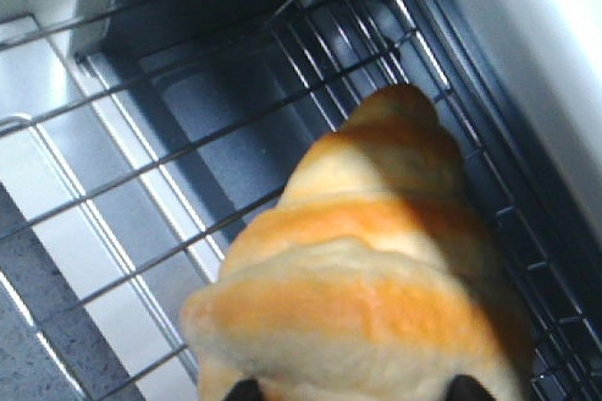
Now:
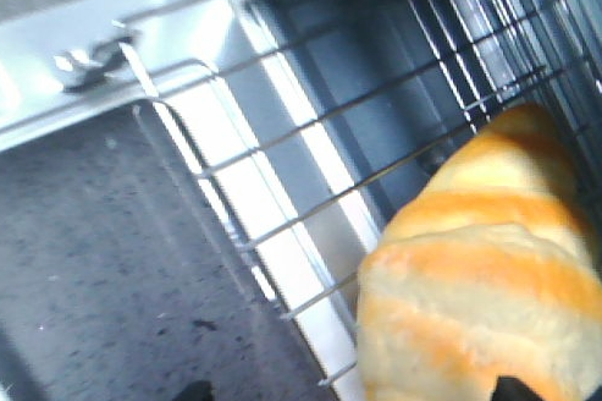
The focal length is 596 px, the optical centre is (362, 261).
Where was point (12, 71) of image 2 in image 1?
out of view
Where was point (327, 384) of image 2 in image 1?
out of view
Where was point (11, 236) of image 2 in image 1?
out of view
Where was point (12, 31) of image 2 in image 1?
out of view
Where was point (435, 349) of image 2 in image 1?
out of view
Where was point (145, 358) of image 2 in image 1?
out of view
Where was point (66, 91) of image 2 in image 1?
out of view
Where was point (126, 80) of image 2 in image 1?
out of view
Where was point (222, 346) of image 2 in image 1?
out of view
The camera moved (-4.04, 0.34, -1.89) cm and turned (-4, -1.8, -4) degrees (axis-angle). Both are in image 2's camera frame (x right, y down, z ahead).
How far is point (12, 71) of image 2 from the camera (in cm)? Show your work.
In image 1: out of view, so can't triangulate
Estimated depth: about 17.8 cm
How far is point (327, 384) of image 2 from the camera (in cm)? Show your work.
In image 1: out of view, so can't triangulate
Estimated depth: about 21.6 cm
